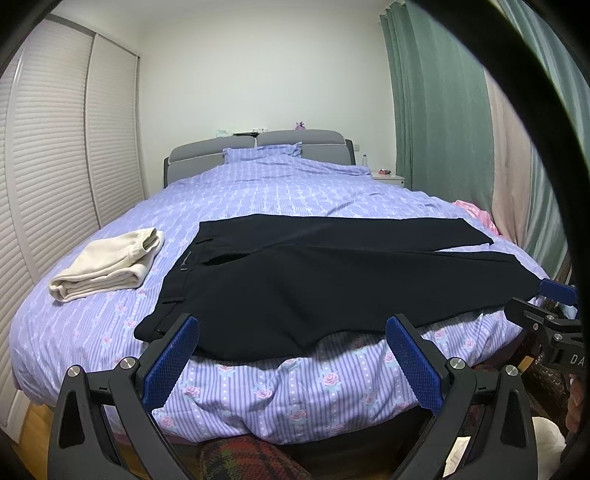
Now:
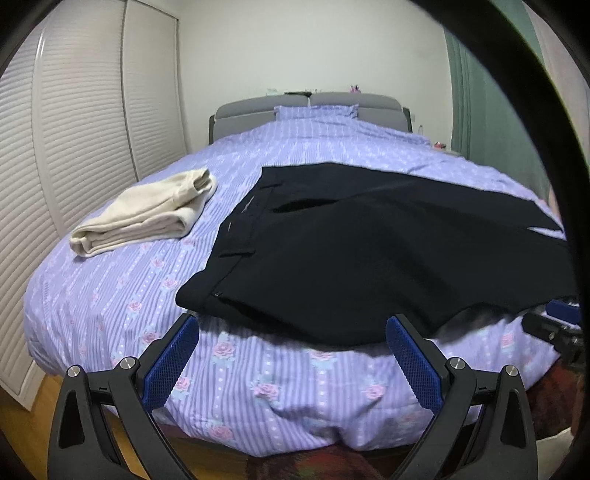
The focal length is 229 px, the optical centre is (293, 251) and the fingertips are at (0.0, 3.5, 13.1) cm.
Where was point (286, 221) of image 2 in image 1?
[210, 273]
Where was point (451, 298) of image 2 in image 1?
[317, 327]
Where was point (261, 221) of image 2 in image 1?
[192, 274]
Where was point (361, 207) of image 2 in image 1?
[265, 259]
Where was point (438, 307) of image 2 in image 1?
[308, 334]
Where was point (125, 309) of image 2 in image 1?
[100, 342]
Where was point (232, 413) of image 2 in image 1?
[171, 406]
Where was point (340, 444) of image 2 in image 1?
[251, 434]
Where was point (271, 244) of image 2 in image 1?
[196, 294]
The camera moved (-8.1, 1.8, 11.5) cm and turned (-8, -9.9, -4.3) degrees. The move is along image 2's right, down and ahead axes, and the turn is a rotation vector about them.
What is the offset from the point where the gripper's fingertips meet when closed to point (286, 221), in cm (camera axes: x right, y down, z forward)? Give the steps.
In image 1: (210, 273)
Lens distortion: too large to triangulate
Depth by eye ≈ 34.1 cm
Right of the camera = (x - centre x) × depth / focal length = (286 - 293) × 34.1 / 229 = -1.0 cm
Down from the camera = (y - centre y) × depth / focal length = (221 - 251) × 34.1 / 229 = -4.5 cm
From the fingertips = (right, down, depth) - fingertips = (-1.0, -4.5, 34.1) - (0.0, 3.5, 13.1) = (-1.0, -8.0, 21.0) cm
Would closing now pinch that exact spot? no
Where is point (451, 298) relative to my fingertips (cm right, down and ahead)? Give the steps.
In image 1: (317, 327)
Lens distortion: too large to triangulate
Depth by eye ≈ 19.2 cm
Right of the camera ≈ 16.3 cm
Down from the camera ≈ 4.9 cm
From the fingertips = (right, down, depth) - fingertips = (16.3, 4.9, 19.2) - (0.0, 3.5, 13.1) = (16.3, 1.4, 6.1) cm
Would closing now pinch that exact spot? no
